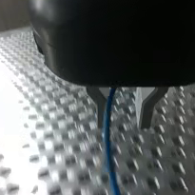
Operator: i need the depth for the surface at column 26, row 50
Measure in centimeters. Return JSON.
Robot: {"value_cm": 46.1}
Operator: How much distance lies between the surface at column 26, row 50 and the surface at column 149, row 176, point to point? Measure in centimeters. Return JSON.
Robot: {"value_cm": 34.4}
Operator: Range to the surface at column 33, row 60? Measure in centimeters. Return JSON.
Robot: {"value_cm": 41.2}
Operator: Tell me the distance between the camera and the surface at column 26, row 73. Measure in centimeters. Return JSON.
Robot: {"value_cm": 36.7}
